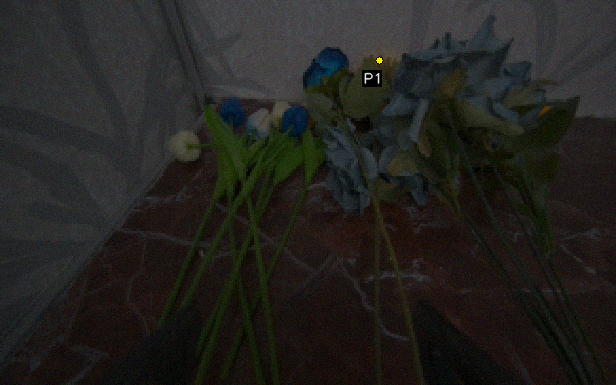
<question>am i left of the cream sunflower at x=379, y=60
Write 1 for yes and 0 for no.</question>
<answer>1</answer>
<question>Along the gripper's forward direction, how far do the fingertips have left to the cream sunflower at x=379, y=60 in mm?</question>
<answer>311 millimeters.</answer>
